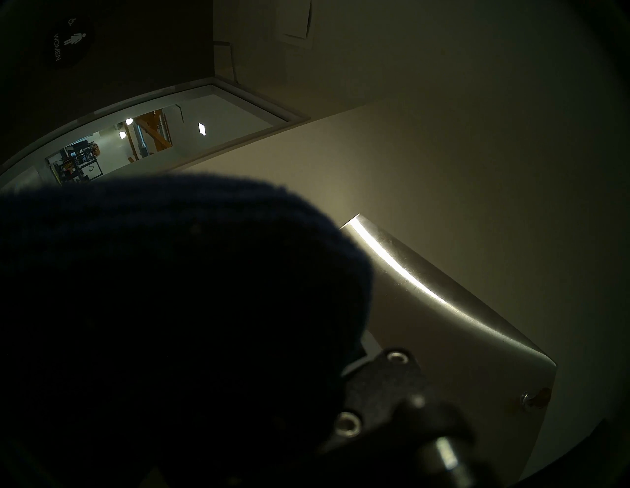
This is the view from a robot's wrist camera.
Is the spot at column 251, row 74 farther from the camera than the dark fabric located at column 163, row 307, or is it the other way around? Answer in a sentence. Looking at the spot at column 251, row 74 and the dark fabric located at column 163, row 307, the one further back is the spot at column 251, row 74.
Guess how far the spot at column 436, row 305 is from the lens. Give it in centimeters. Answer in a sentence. Measured from the camera, the spot at column 436, row 305 is 23.6cm away.
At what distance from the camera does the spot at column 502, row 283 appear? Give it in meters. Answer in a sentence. The range from the camera to the spot at column 502, row 283 is 0.305m.
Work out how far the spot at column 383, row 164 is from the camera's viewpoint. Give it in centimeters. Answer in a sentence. The camera is separated from the spot at column 383, row 164 by 48.9cm.
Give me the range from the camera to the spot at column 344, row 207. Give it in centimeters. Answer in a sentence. In camera coordinates, the spot at column 344, row 207 has a depth of 38.6cm.
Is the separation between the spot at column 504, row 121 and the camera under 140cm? yes
